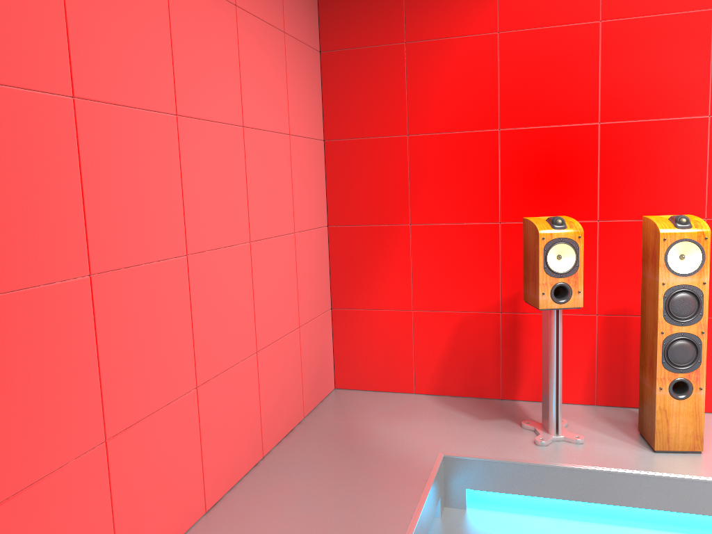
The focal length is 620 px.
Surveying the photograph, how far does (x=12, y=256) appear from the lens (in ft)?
4.98

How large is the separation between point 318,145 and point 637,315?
1.95 m

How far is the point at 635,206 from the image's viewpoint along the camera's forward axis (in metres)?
3.15

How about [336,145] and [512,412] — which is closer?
[512,412]

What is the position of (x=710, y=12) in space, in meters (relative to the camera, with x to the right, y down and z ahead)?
(1.69, -1.21, 2.94)

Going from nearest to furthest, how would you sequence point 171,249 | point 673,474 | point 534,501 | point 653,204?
1. point 171,249
2. point 673,474
3. point 534,501
4. point 653,204

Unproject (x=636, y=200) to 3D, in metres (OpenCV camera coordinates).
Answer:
(1.43, -0.34, 3.14)

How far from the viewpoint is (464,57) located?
10.8 feet

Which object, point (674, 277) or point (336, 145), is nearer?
point (674, 277)

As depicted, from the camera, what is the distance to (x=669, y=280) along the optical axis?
2.64m

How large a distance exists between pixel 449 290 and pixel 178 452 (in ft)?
5.98

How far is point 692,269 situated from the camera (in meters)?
2.62

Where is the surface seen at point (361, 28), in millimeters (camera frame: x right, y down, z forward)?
(33, -1335, 3445)

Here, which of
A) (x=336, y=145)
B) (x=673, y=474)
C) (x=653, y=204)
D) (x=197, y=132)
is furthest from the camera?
(x=336, y=145)

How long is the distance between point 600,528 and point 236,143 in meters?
2.24

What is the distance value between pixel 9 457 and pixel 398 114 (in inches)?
102

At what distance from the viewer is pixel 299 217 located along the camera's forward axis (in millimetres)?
3249

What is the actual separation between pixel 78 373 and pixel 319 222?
1.97 metres

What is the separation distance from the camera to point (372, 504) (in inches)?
94.2

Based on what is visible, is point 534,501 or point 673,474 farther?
point 534,501

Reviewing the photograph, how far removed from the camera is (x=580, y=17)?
3109 mm

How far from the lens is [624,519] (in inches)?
105

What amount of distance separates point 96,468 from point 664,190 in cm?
282
